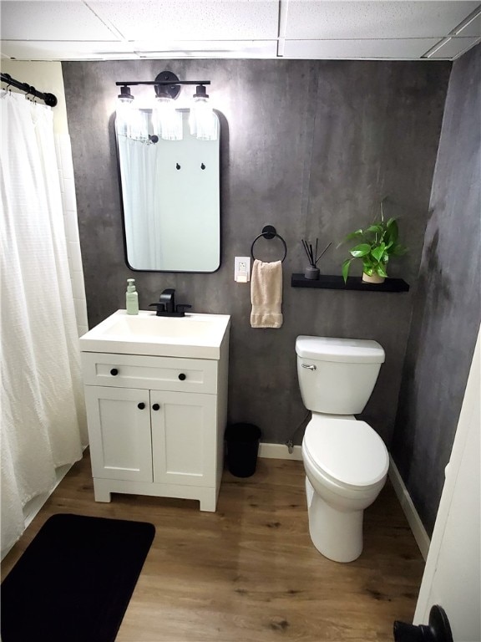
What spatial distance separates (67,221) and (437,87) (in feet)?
6.41

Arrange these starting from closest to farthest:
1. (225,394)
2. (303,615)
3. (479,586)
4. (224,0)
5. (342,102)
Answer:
1. (479,586)
2. (224,0)
3. (303,615)
4. (342,102)
5. (225,394)

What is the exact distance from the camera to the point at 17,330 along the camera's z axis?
5.40 feet

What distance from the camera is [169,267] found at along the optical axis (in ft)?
6.84

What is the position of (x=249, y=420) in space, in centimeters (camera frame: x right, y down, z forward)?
(5, 61, 231)

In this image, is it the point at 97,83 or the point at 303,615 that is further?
the point at 97,83

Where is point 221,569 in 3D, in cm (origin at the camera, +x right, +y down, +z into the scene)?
(-8, 109, 165)

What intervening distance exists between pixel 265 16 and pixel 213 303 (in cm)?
128

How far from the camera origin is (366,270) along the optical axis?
73.1 inches

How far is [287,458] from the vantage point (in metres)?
2.35

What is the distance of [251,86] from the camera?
1.77m

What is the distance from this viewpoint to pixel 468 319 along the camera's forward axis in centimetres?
148

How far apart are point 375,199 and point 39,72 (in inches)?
69.9

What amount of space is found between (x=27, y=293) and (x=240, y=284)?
105 cm

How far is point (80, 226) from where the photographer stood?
206 cm

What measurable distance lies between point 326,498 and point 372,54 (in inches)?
76.2

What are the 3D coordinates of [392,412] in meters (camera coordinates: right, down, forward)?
(0.89, 0.54, 2.19)

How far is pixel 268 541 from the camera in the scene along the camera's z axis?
1.79 m

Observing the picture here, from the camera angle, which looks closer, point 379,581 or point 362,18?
point 362,18

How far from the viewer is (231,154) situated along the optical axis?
73.8 inches

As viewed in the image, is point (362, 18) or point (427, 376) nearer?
point (362, 18)

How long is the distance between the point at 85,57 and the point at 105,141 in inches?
14.2

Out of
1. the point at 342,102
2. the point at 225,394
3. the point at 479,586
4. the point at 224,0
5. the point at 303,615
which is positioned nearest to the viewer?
the point at 479,586
